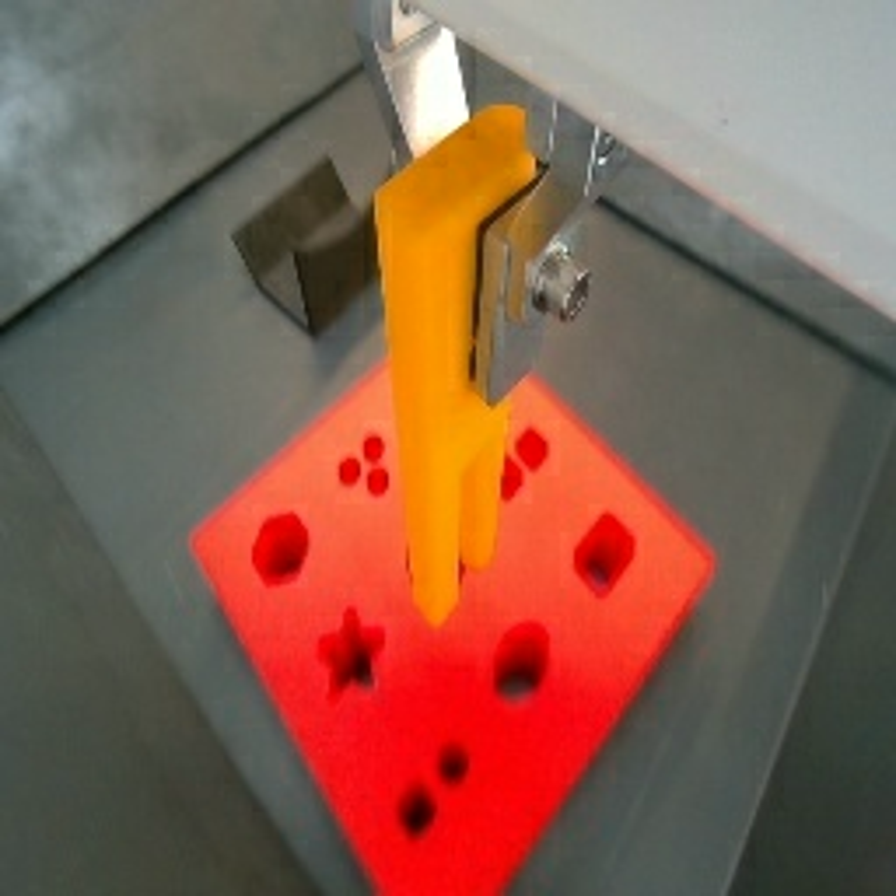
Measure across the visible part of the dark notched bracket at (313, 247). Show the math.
Actual size ≈ 11.1 cm
Opposite edges: (274, 199), (354, 297)
Size in the image = √((354 - 274)² + (297 - 199)²) = 127 px
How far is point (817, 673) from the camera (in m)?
0.334
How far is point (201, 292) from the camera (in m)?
0.513
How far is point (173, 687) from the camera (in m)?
0.335
